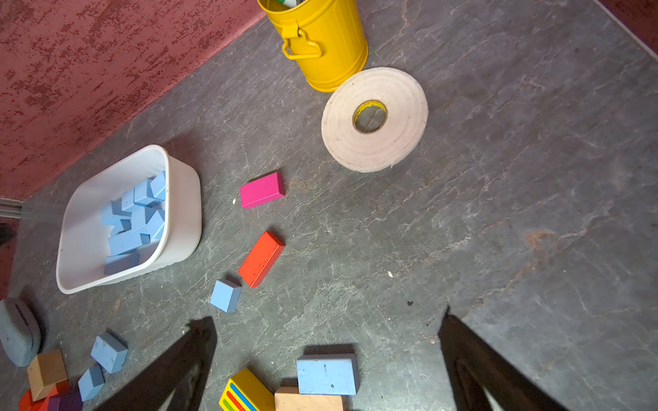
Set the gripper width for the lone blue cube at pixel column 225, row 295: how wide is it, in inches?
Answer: 1.4 in
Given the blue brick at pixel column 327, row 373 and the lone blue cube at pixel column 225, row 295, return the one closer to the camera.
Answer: The blue brick
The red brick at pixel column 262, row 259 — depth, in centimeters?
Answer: 28.1 cm
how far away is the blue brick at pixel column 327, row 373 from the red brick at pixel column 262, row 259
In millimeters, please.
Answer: 133 mm
